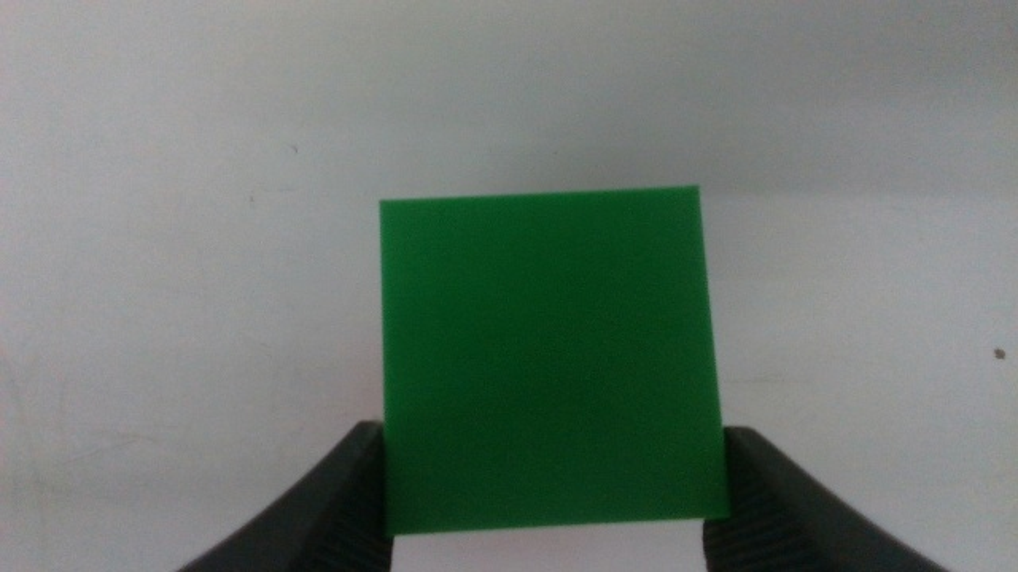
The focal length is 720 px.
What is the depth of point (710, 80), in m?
0.232
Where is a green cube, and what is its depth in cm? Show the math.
Position in the image: (552, 415)
Endpoints: (540, 194), (558, 522)
Size in pixels = √((558 - 540)² + (522 - 194)²) = 328 px
True size ≈ 4.9 cm
Depth = focal length · true size / size in pixels = 720 · 4.9 / 328 = 10.8 cm
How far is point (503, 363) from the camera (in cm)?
10.7
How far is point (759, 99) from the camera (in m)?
0.232
